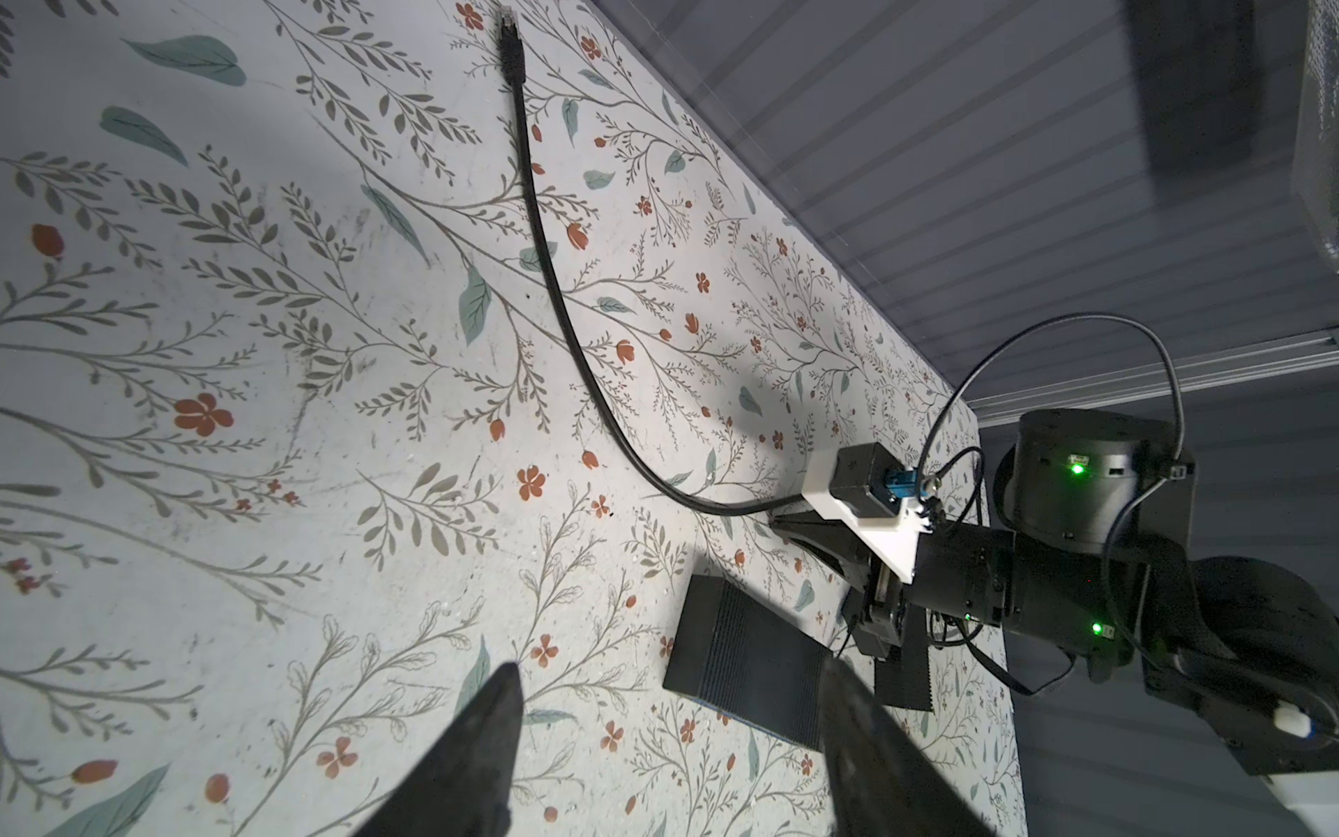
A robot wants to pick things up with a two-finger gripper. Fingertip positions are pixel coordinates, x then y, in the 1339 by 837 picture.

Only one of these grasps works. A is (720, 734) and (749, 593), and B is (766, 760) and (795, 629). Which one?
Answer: A

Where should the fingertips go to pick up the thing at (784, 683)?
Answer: [[729, 741], [758, 596]]

